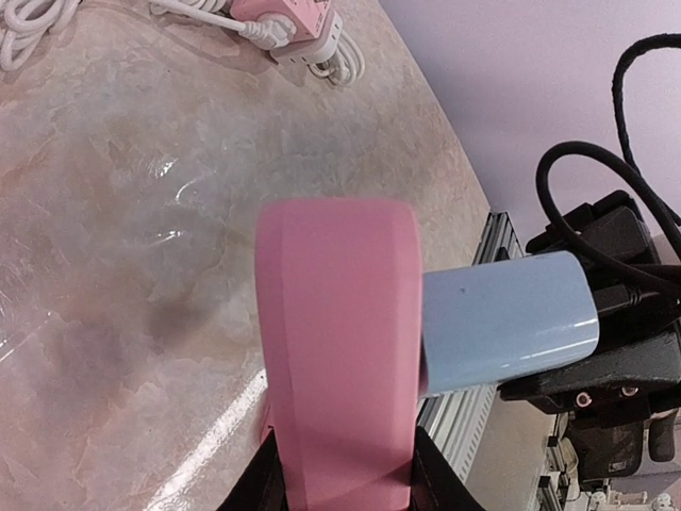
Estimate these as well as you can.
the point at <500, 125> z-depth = 0.627 meters
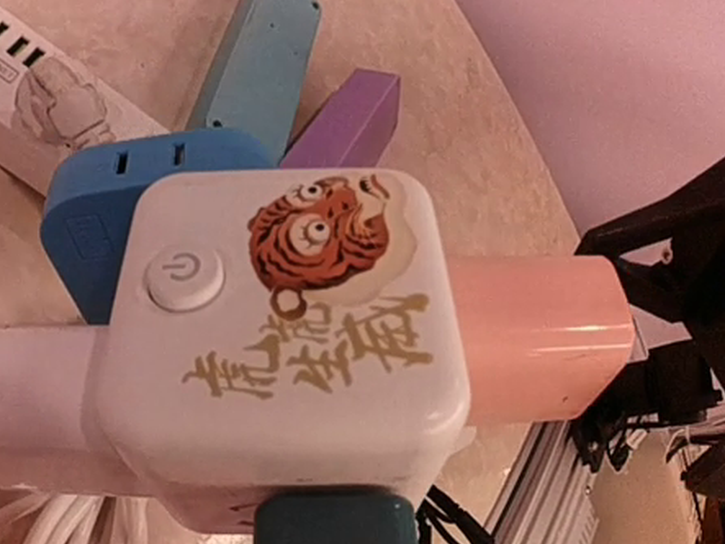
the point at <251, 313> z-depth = 0.085 meters
